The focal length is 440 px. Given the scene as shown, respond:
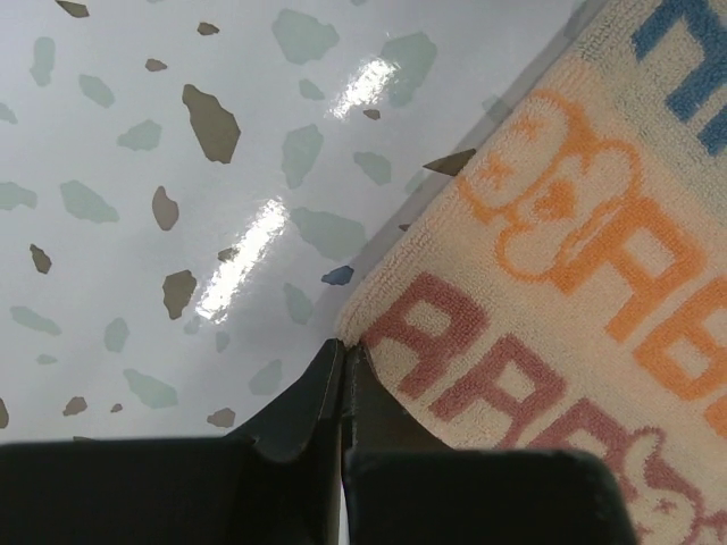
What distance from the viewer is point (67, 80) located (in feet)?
0.442

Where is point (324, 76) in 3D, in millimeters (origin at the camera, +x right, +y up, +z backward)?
(-14, 61, -136)

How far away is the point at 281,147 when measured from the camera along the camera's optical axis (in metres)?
0.141

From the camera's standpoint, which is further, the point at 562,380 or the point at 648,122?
the point at 562,380

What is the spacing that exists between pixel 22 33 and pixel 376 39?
106 mm

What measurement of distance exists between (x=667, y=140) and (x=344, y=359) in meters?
0.121

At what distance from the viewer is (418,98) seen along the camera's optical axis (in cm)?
13.8

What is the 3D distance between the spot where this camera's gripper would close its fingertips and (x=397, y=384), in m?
0.023

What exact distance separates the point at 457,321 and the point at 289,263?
2.39 inches

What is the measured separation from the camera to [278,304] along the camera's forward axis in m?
0.157

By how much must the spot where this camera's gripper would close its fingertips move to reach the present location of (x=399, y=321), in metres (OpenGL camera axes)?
(0.018, 0.009, -0.001)

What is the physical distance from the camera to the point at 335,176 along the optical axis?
0.144 m

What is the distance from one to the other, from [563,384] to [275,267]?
0.362ft

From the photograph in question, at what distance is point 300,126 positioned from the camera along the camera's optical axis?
14.0 cm

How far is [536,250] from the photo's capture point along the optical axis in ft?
0.476

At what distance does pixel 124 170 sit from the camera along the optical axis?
14.3cm

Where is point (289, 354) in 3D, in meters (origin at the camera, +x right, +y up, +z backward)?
(-0.030, -0.029, -0.162)

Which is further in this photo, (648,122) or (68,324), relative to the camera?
(68,324)

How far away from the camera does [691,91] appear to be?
5.27 inches

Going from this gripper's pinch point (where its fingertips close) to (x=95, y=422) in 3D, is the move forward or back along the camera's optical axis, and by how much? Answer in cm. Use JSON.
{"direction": "forward", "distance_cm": 2.2}

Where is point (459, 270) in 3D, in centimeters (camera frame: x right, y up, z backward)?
(2.9, 0.2, -14.6)

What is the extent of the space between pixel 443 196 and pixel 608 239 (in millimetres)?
56

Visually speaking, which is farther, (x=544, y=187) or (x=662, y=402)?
(x=662, y=402)

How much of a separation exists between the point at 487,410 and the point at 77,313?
15.1 cm

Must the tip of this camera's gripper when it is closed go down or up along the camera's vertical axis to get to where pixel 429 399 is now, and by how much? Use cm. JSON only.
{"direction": "down", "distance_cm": 1.9}
